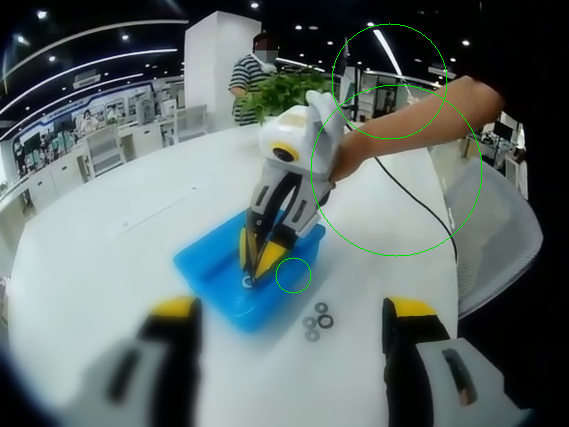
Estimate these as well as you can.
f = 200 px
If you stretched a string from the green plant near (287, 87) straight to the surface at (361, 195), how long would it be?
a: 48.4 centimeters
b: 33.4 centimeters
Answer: a
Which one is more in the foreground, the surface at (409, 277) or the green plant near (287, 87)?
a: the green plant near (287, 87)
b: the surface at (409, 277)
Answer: b
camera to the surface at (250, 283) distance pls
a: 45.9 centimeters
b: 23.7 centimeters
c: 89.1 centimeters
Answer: b
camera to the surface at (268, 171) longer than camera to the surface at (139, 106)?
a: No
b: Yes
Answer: a
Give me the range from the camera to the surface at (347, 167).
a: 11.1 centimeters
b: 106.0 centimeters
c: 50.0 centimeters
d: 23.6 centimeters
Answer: d
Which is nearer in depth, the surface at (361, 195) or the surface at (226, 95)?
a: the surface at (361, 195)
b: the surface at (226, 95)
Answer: a
